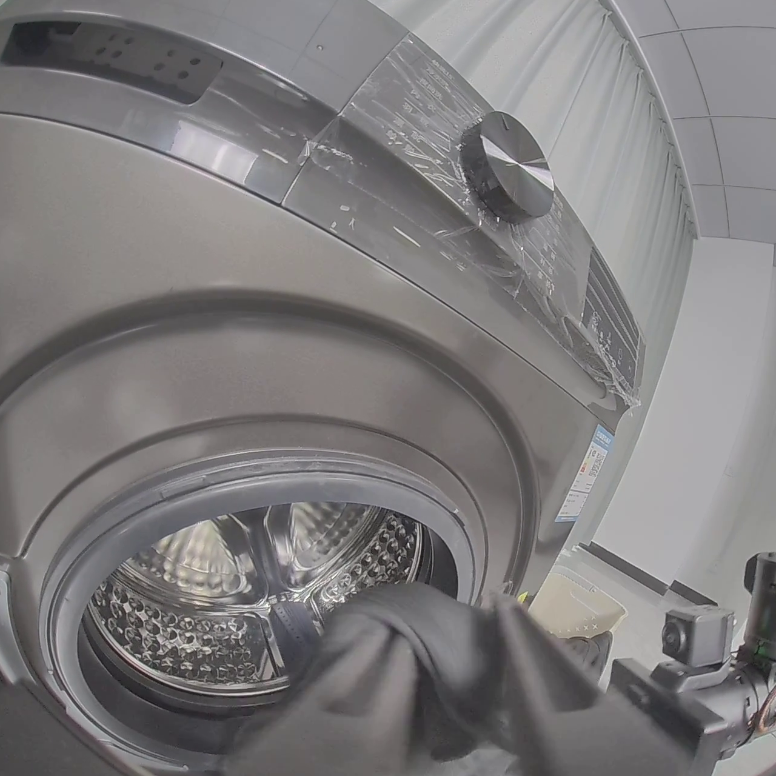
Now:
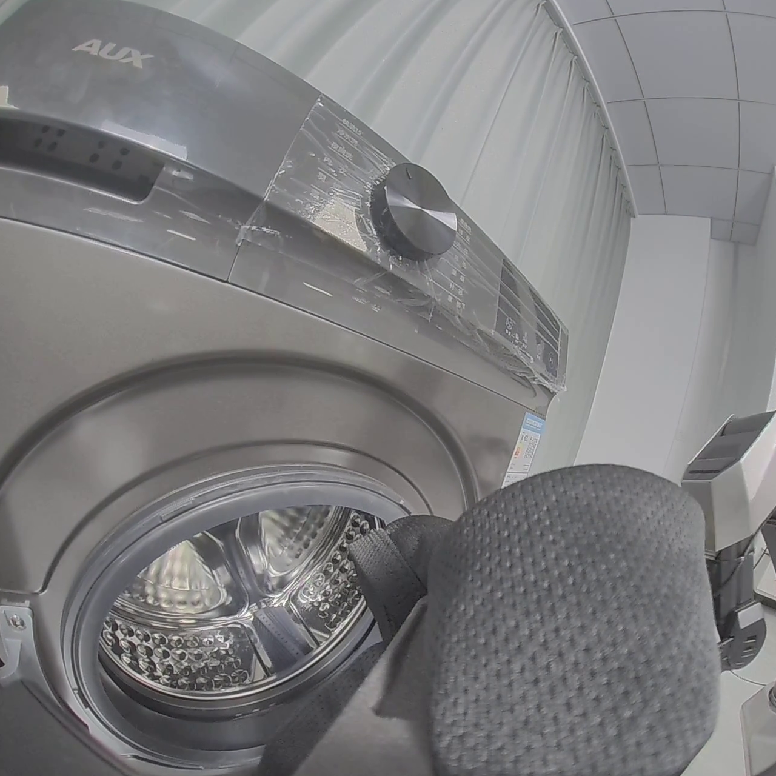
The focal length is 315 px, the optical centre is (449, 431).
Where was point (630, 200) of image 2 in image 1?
[693, 221]
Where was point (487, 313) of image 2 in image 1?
[575, 301]
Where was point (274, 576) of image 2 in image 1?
[299, 570]
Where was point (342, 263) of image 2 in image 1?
[423, 208]
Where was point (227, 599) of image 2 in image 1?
[246, 587]
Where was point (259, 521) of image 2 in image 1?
[290, 512]
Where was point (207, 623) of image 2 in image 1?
[221, 608]
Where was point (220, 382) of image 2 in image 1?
[256, 334]
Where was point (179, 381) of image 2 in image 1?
[205, 324]
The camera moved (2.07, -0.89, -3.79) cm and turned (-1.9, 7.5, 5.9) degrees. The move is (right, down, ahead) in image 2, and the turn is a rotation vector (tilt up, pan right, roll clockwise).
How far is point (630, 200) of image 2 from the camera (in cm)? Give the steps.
In image 1: (693, 221)
Lens distortion: too large to triangulate
Estimated depth ≈ 225.0 cm
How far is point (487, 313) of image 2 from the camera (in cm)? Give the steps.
In image 1: (575, 301)
Lens distortion: too large to triangulate
Estimated depth ≈ 24.8 cm
